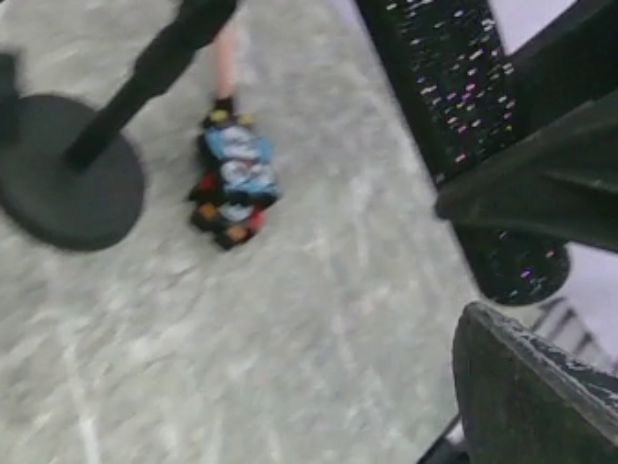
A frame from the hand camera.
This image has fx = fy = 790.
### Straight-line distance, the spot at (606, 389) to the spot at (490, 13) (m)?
0.163 m

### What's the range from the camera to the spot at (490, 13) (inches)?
9.5 in

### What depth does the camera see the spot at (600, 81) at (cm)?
28.2 cm

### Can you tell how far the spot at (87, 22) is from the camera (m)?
0.569 m

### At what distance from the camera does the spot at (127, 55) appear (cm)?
58.1 cm

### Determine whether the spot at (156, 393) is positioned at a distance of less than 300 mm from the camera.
No

